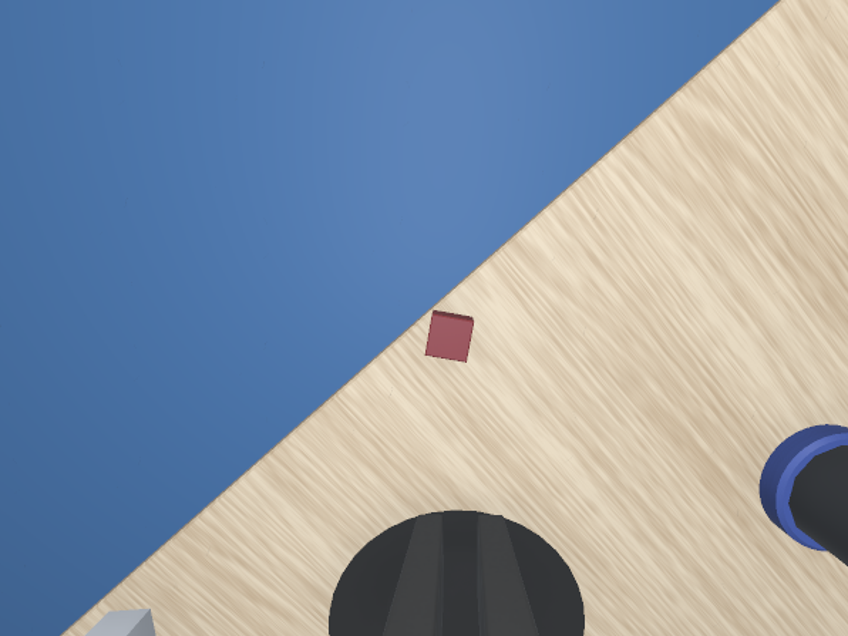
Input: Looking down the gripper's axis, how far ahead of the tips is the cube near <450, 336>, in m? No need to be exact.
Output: ~0.20 m
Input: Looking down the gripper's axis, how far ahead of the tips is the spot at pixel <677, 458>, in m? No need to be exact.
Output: ~0.23 m
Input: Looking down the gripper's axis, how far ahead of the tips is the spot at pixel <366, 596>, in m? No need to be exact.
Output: ~0.21 m
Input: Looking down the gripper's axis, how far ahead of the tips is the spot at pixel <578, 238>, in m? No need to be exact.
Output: ~0.23 m
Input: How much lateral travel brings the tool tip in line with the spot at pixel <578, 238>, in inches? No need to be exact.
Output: right: 3 in
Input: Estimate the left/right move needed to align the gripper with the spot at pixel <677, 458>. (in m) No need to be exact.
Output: right: 0.16 m
